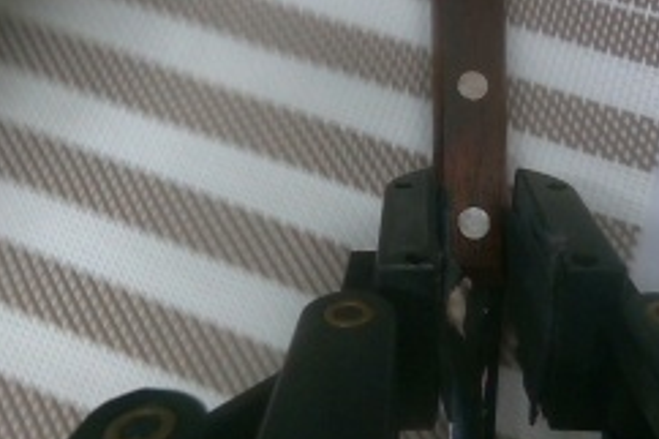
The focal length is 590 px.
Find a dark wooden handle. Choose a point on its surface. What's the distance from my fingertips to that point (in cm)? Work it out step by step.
Where the fingertips would meet: pixel (462, 225), depth ≈ 11.2 cm
Dark wooden handle: pixel (469, 118), depth ≈ 9.6 cm
Forward = object depth - fingertip depth = 9.6 - 11.2 = -1.6 cm
Right of the fingertips ≈ 0.0 cm
Down from the fingertips ≈ -1.8 cm
Total distance = √(forward² + right² + down²) = √((-1.6)² + 0.0² + (-1.8)²) = 2.4 cm
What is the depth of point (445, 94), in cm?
9.7
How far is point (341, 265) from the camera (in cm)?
11.5
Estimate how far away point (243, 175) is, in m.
0.119
